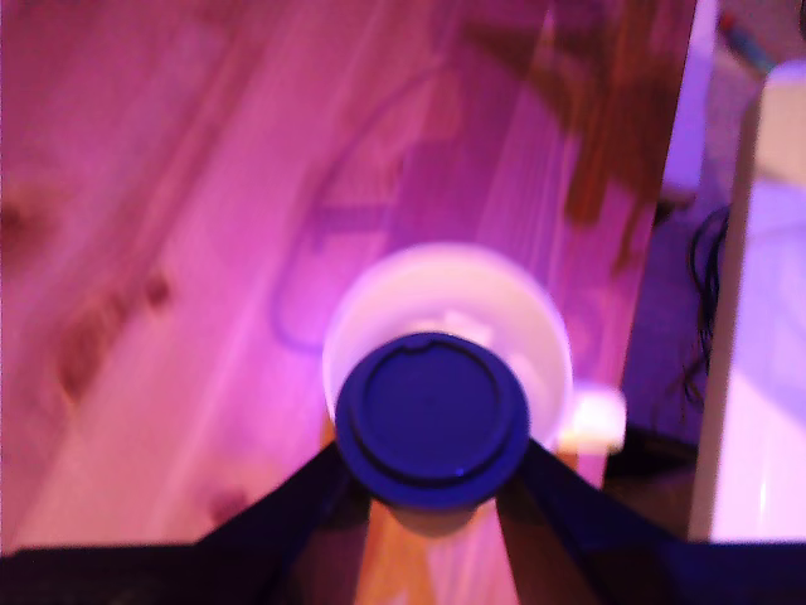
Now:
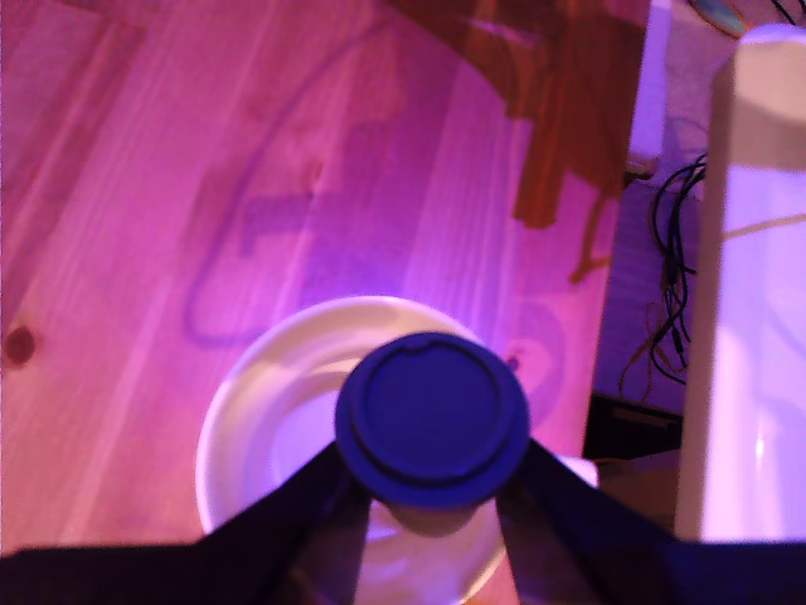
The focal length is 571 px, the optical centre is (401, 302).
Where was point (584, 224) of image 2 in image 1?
[622, 230]
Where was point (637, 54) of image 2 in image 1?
[677, 90]
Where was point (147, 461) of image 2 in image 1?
[252, 390]
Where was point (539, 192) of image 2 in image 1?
[585, 200]
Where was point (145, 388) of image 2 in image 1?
[253, 332]
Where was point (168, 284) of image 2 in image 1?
[274, 251]
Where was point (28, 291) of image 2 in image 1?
[164, 248]
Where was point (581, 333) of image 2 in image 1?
[613, 319]
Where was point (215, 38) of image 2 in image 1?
[322, 56]
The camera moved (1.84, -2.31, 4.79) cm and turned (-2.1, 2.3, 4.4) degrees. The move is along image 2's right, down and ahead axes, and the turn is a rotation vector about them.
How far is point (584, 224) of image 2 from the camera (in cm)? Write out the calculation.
Same point in image 1: (622, 230)
Lens distortion: small
With the camera's turn undone = (622, 230) rotated by (2.1, -2.3, -4.4) degrees = (590, 194)
Parallax in y = 194 - 224 = -30 px
Pixels from centre = 194 - 302 = -108 px
Depth = (focal length · move down - pixels from centre · move ahead) / parallax = (571 · (-2.31) - (-108) · 4.79) / (-30) = (-1319.01 - (-517.32)) / (-30) = -801.69 / (-30) = 26.7 cm
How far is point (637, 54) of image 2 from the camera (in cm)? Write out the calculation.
Same point in image 1: (677, 90)
Lens distortion: small
With the camera's turn undone = (677, 90) rotated by (2.1, -2.3, -4.4) degrees = (635, 50)
Parallax in y = 50 - 54 = -4 px, too small to triangulate
Depth ≈ 29.5 cm
